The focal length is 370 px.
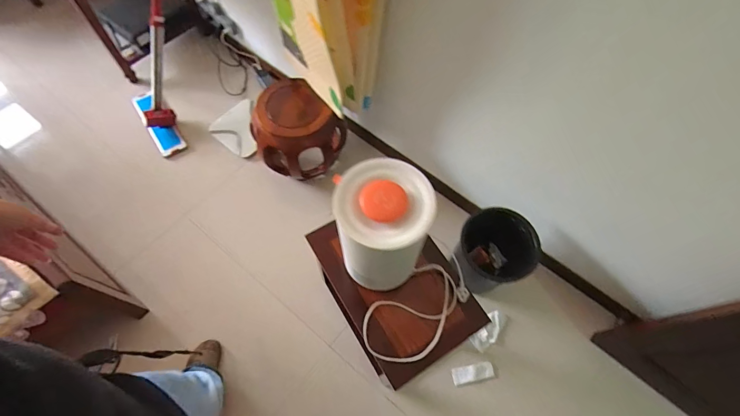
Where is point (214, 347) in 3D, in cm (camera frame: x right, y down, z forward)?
(-51.3, 45.9, 122.6)

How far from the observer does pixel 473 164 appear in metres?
1.484

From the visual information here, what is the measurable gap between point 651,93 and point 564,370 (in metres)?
0.930

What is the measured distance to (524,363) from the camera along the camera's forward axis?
1.234 m

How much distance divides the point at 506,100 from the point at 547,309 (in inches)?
29.93

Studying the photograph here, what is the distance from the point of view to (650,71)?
1.171m

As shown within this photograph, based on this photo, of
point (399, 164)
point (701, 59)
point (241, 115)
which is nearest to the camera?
point (399, 164)

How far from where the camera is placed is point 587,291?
139.1cm

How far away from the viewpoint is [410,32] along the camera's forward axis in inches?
46.73

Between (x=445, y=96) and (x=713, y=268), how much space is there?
3.417ft

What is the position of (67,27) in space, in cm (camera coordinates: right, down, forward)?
(-136.2, -81.4, 167.9)

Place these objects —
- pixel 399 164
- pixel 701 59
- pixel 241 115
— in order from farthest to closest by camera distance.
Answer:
1. pixel 241 115
2. pixel 701 59
3. pixel 399 164

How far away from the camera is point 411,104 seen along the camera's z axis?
1.429 metres

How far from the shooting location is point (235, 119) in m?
1.567

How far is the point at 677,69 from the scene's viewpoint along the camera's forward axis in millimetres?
1136

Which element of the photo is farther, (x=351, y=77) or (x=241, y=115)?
(x=241, y=115)

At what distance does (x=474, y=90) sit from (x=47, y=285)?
1402 mm

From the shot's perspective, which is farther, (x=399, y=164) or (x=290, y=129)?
(x=290, y=129)

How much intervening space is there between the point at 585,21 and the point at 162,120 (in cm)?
156.5

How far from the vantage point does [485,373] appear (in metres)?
1.234

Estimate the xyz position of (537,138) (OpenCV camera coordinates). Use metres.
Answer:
(0.632, -0.262, 1.408)

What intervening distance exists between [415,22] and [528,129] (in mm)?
591

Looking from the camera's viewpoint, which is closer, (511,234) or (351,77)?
(351,77)
